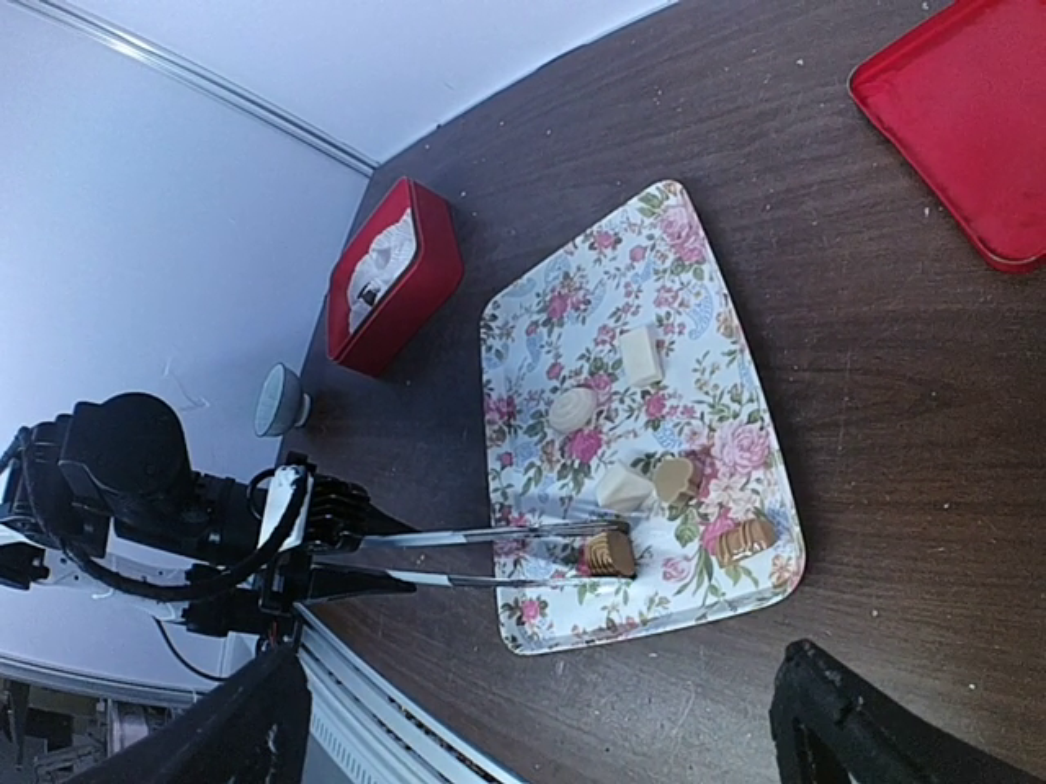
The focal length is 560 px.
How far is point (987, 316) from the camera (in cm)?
20.8
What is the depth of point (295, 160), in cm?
87.5
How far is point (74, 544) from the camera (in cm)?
24.4
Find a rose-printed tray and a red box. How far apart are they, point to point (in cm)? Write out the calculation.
Rose-printed tray: pixel (641, 268), depth: about 38.6 cm
Red box: pixel (430, 278), depth: about 54.9 cm
Gap across the image: about 18.3 cm
Depth gap = 54.9 - 38.6 = 16.3 cm
Total distance = sqrt(gap across the image^2 + depth gap^2) = sqrt(18.3^2 + 16.3^2) = 24.5 cm
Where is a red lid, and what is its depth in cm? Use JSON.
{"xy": [953, 93], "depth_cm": 23.9}
